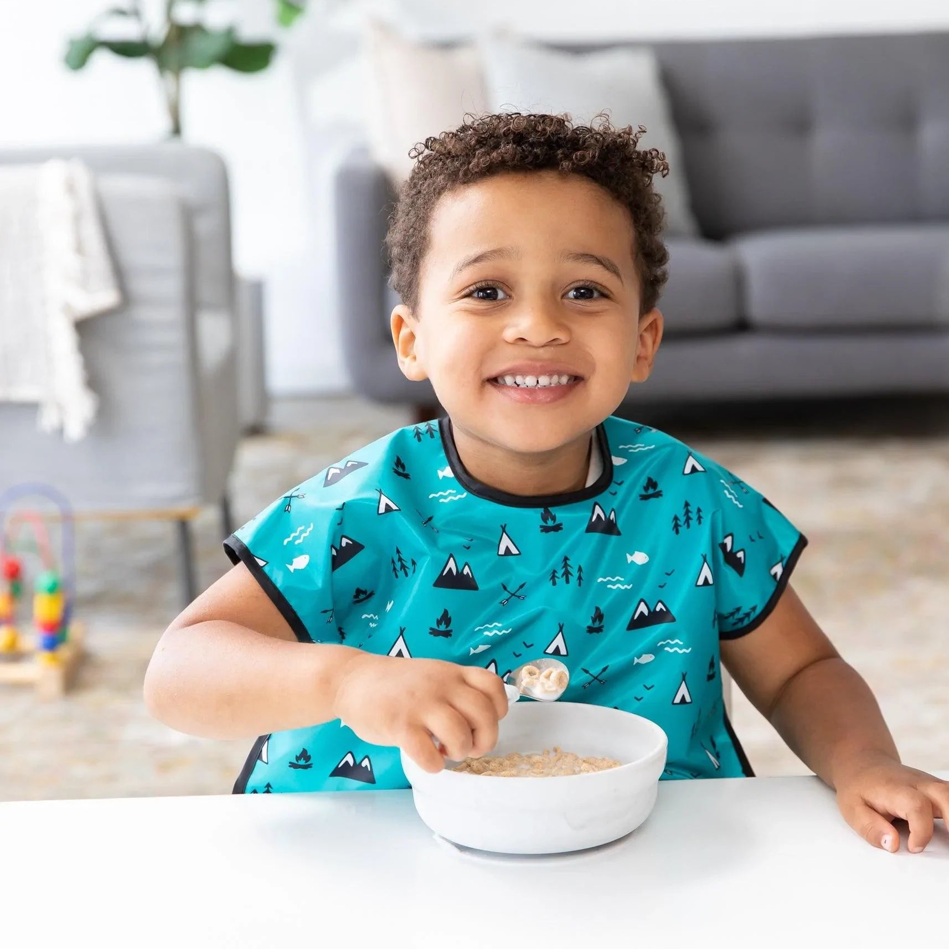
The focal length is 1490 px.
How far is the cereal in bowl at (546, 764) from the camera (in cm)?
68.3
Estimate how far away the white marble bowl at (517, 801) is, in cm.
60.9
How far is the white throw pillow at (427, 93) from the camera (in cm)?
324.8
